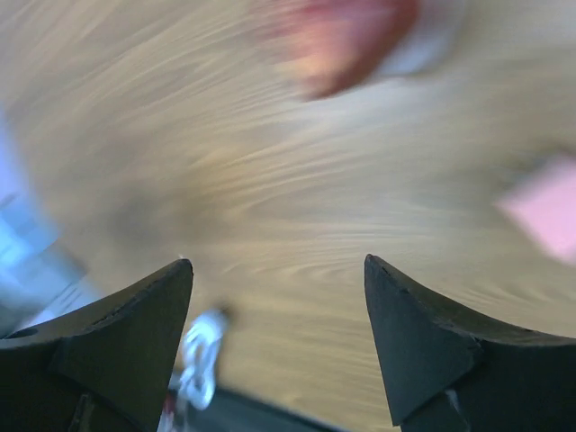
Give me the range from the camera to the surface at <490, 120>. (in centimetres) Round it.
Looks like 20cm.
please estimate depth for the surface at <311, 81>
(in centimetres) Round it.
The surface at <311, 81> sits about 26cm away.
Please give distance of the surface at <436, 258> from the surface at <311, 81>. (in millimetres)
That's roughly 158mm.
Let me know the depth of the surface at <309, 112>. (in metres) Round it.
0.27m or so.
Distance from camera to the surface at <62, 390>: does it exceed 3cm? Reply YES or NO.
YES
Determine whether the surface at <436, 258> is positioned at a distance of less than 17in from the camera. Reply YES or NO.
YES
